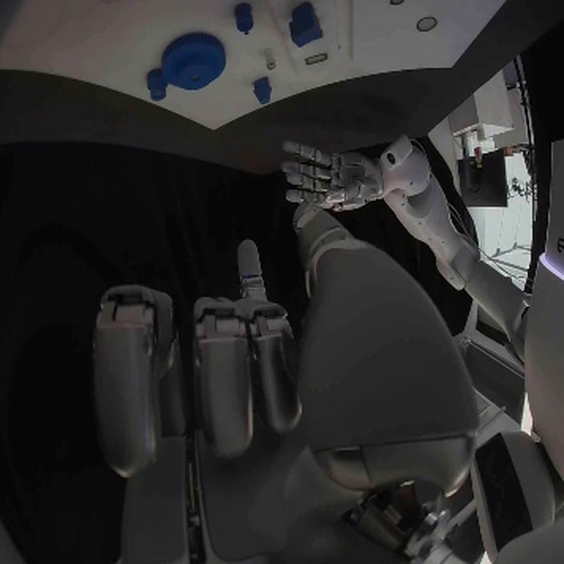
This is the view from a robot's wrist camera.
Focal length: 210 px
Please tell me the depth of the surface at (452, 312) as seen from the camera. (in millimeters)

1198 millimetres

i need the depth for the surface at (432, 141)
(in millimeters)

1084 millimetres

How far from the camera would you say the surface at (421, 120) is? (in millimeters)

400 millimetres

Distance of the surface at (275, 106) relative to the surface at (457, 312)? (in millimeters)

1615 millimetres

